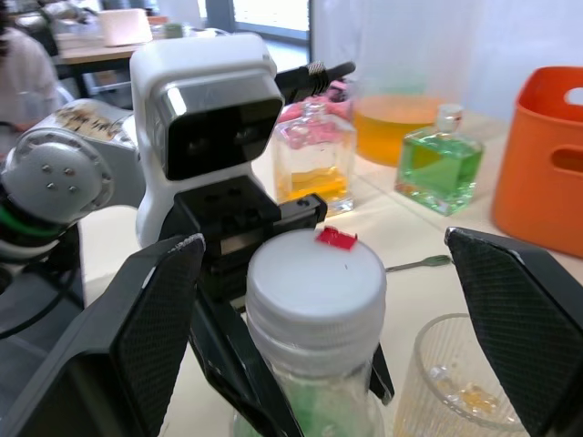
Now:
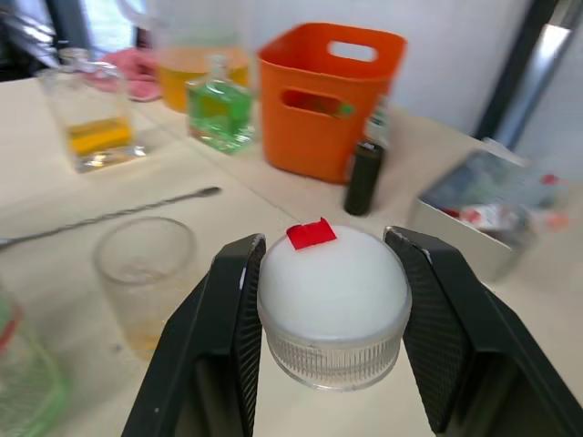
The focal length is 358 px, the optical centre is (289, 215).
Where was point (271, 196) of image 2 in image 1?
hidden
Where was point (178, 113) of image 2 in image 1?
[374, 164]
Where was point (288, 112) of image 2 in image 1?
[555, 175]
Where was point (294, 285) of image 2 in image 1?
moved
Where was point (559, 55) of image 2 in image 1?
out of view
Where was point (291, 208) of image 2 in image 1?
hidden
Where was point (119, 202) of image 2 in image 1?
hidden
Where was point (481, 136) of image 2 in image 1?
out of view
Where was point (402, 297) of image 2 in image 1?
moved
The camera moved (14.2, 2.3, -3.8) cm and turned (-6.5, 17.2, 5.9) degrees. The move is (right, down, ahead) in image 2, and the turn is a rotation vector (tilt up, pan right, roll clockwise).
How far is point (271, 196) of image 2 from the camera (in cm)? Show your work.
In image 1: hidden, so can't triangulate
Depth ≈ 45.6 cm
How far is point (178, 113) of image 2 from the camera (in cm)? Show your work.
In image 1: (374, 164)
Lens distortion: small
Without the rotation = (374, 164) rotated by (6.5, -17.2, -5.9) degrees = (258, 120)
Disparity in x = 258 - 178 = 80 px
Pixels from centre = 258 - 289 = -31 px
Depth = (focal length · move right - pixels from centre · move ahead) / disparity = (358 · 14.2 - (-31) · (-3.8)) / 80 = (5083.6 - 117.8) / 80 = 4965.8 / 80 = 62.1 cm
